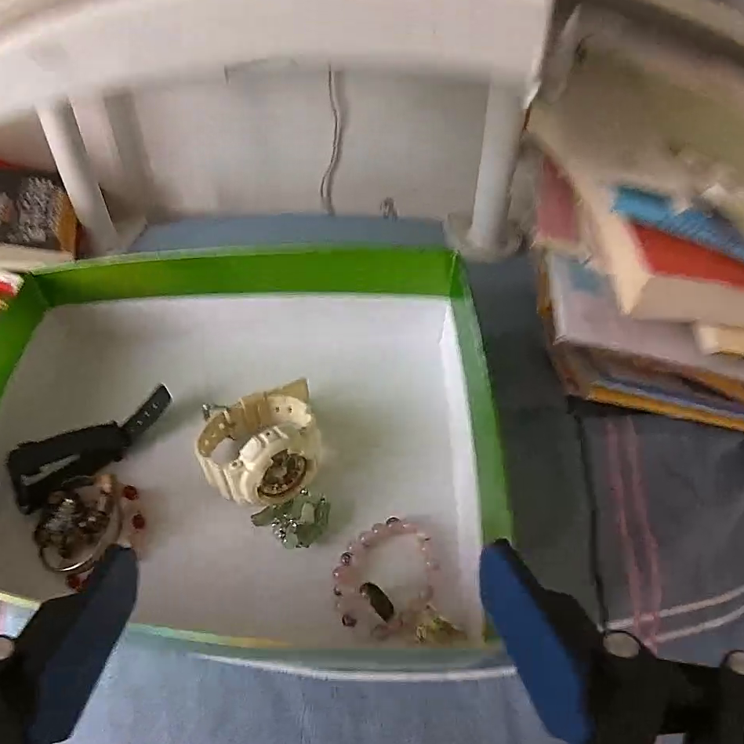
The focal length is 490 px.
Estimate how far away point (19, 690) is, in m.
0.06
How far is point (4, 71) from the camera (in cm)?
8.7
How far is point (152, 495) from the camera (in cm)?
25.5
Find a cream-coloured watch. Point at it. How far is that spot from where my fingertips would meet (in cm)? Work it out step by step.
Where the fingertips would meet: pixel (315, 551), depth ≈ 12.9 cm
Cream-coloured watch: pixel (277, 462), depth ≈ 23.1 cm
Forward = object depth - fingertip depth = 23.1 - 12.9 = 10.2 cm
Right of the fingertips ≈ -1.7 cm
Down from the fingertips ≈ -1.6 cm
Straight-line distance = √(forward² + right² + down²) = √(10.2² + (-1.7)² + (-1.6)²) = 10.5 cm
